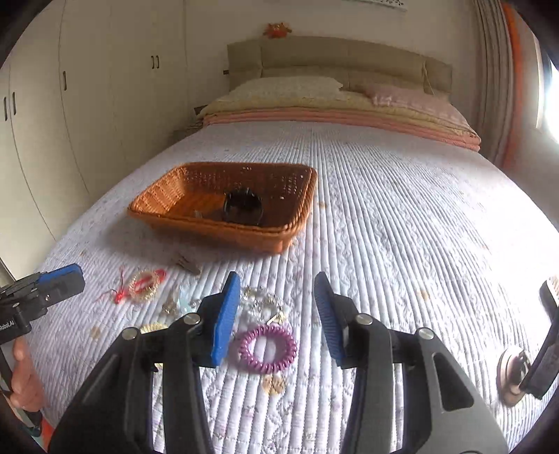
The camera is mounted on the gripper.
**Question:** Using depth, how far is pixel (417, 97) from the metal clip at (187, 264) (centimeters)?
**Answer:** 139.4 centimeters

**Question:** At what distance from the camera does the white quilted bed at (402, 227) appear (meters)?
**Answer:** 0.324 meters

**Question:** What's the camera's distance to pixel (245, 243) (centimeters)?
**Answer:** 26.6 centimeters

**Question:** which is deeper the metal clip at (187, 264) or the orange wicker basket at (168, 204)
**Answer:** The orange wicker basket

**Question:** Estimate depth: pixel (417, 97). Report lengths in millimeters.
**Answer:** 901 millimeters

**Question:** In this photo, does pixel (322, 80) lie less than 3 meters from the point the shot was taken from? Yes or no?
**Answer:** Yes

